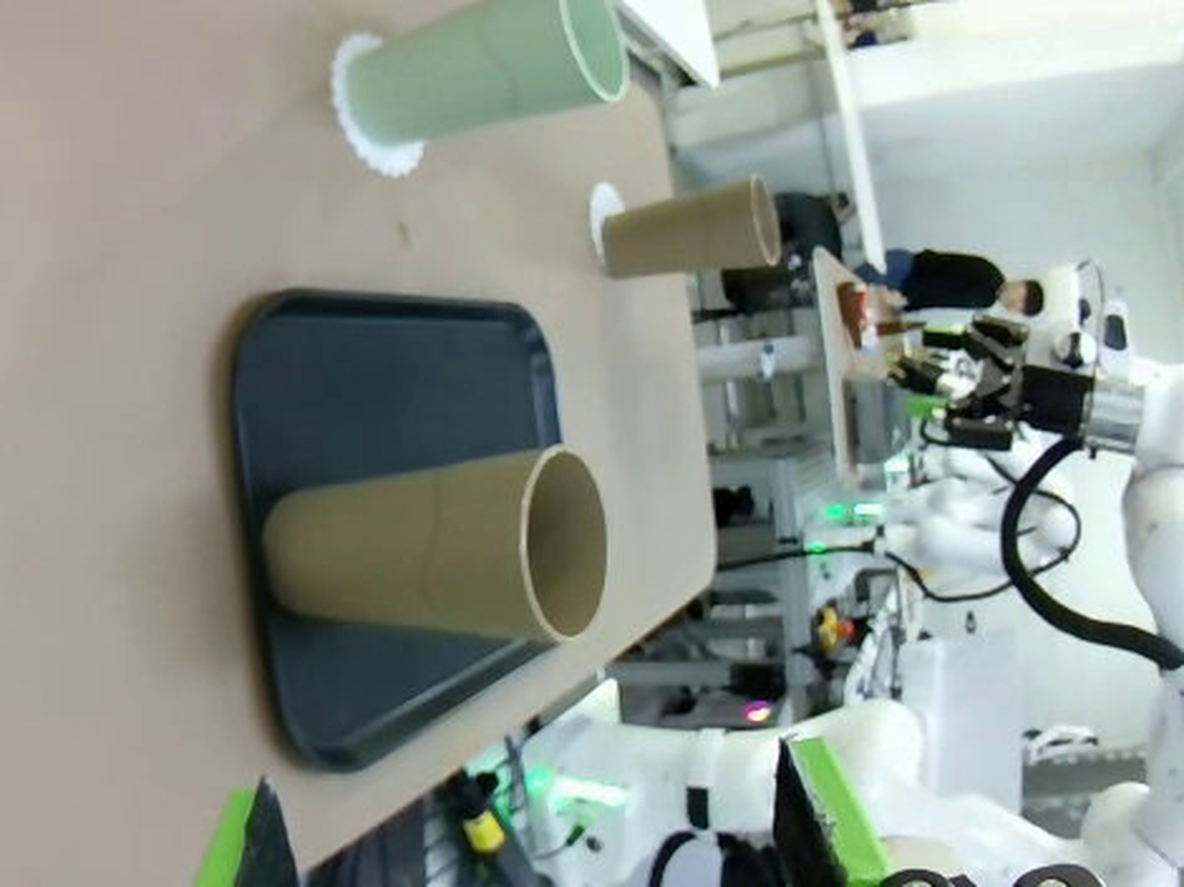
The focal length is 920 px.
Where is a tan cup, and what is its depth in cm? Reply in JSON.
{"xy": [487, 548], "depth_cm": 36.5}
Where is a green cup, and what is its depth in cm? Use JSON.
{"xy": [537, 51], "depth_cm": 46.9}
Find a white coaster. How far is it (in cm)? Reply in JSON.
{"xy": [396, 160], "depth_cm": 58.5}
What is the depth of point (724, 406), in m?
2.662
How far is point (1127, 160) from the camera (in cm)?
369.6
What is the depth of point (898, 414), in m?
2.213
